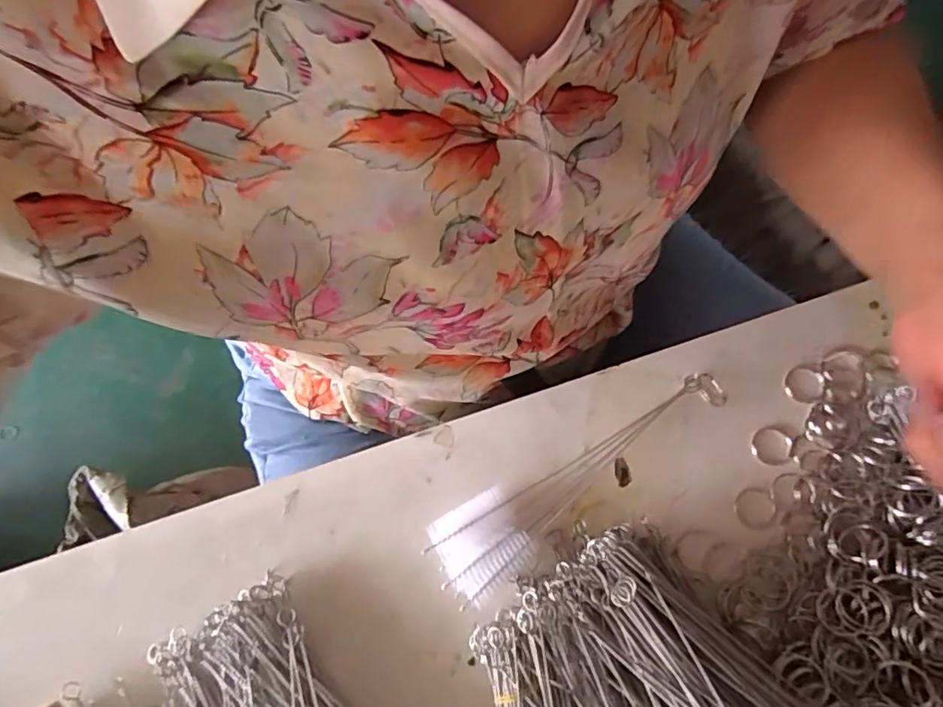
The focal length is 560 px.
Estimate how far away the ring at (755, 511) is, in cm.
34.8
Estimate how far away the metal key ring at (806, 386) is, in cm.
36.8
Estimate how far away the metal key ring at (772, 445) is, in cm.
35.7
